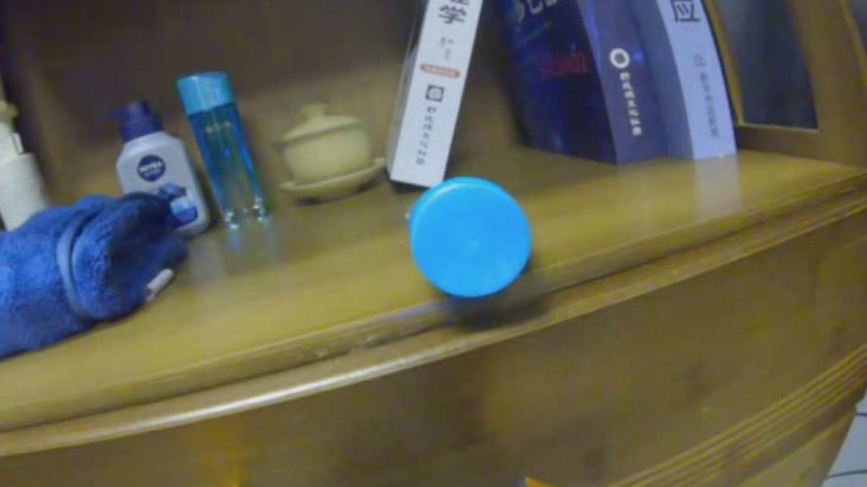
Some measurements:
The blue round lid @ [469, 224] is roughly 0.032 metres across.
